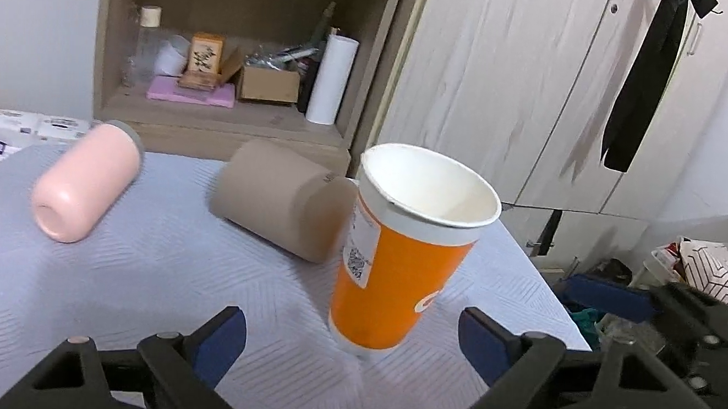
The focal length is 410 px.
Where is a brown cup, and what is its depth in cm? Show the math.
Pixel: (277, 208)
Edge pixels: (262, 238), (304, 156)
Size in the image = sqrt((304 - 262)**2 + (238 - 156)**2) = 92 px
Actual size ~ 7.5 cm
Distance from the camera = focal length * actual size / size in the image = 410 * 7.5 / 92 = 33.4 cm
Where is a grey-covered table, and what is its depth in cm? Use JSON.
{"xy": [68, 296], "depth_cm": 23.8}
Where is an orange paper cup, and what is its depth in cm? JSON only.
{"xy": [398, 263], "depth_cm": 22.2}
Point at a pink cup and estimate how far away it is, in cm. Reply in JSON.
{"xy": [85, 192], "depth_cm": 26.3}
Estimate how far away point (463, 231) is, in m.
0.206
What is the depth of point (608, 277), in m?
1.138
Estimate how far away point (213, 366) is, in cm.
10.7
